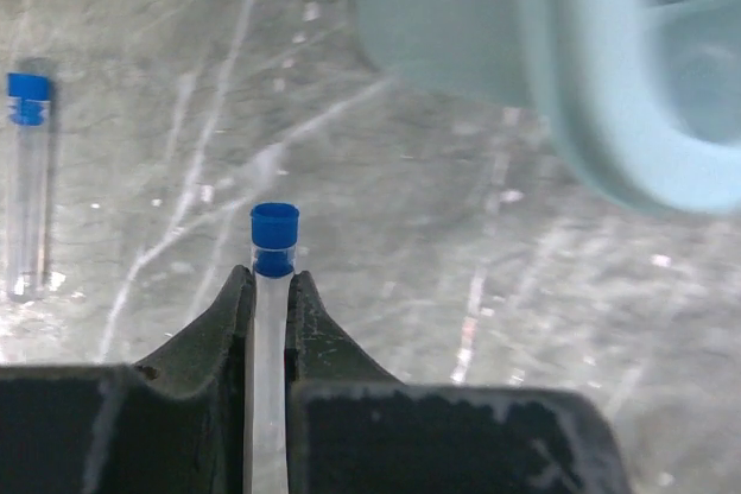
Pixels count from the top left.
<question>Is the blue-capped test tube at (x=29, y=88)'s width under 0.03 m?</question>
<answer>Yes.</answer>
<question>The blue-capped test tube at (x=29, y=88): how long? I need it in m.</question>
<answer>0.086 m.</answer>
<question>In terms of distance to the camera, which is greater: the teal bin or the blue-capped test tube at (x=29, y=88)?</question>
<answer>The blue-capped test tube.</answer>
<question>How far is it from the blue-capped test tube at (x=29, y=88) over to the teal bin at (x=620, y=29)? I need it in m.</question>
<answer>0.171 m.</answer>
